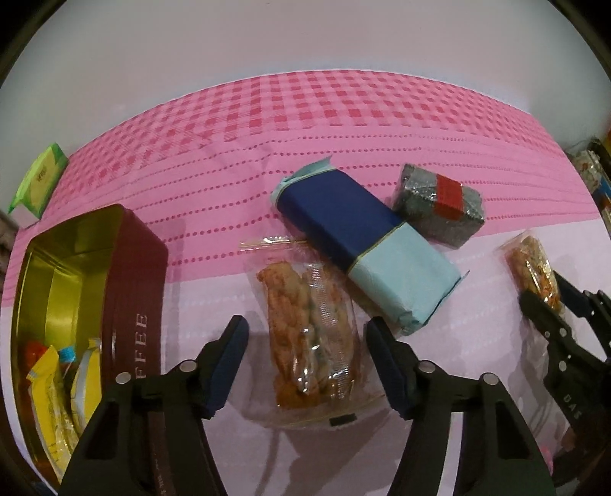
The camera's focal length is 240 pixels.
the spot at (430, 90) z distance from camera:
244 millimetres
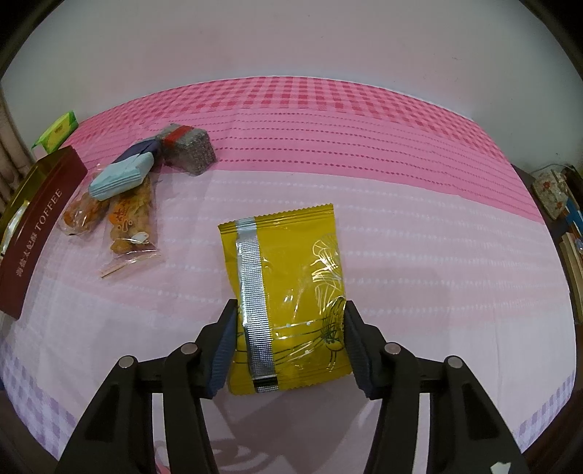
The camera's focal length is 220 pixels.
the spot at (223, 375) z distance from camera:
78 millimetres
